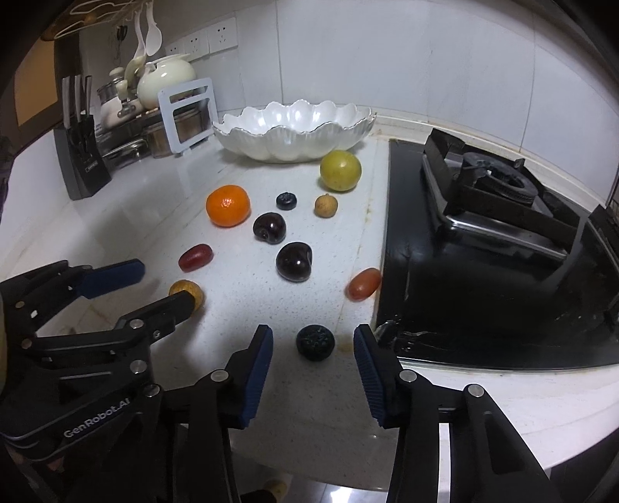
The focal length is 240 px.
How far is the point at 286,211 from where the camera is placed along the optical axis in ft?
0.80

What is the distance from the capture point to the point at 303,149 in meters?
0.29

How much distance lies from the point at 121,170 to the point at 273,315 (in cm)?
68.1

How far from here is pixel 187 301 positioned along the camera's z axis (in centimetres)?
13.1

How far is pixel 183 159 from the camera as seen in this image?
41.7 centimetres

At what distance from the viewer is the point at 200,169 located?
1.176 ft

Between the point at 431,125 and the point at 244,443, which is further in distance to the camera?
the point at 431,125

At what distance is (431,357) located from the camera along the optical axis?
12.4 centimetres

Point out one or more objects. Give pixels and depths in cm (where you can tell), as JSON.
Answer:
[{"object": "teapot", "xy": [166, 79]}, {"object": "dark bumpy fruit", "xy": [315, 343], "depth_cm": 13.1}, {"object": "white stand", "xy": [186, 116], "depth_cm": 41.8}, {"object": "knife block", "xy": [81, 163]}, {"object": "cherry tomato", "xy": [364, 284], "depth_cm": 15.7}, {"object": "black gas stove", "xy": [484, 186], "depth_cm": 21.3}]

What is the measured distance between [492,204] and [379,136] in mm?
345

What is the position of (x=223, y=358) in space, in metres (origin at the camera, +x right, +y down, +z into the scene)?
(-0.057, 0.059, 0.136)

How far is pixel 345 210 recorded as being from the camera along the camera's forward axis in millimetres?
243

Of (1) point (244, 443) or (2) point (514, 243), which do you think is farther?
(2) point (514, 243)

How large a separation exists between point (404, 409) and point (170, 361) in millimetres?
146

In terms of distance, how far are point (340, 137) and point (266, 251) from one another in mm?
198

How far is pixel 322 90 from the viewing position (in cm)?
43.3

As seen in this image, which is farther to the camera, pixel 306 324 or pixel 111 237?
pixel 111 237

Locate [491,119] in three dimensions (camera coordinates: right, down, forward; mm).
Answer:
(399, -326, 343)
